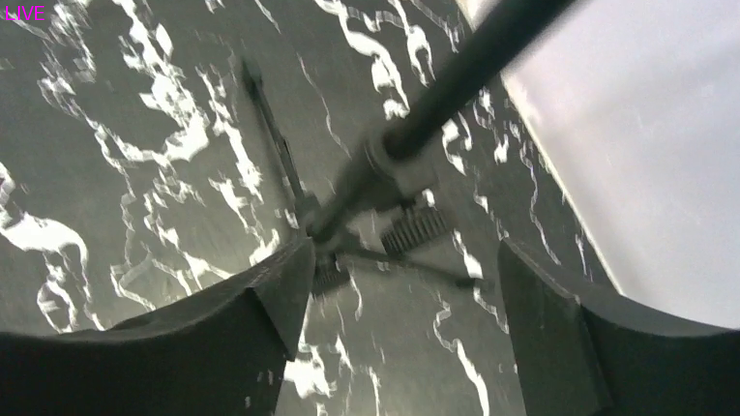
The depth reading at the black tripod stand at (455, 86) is 81 mm.
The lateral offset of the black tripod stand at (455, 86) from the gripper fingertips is 16 mm right.
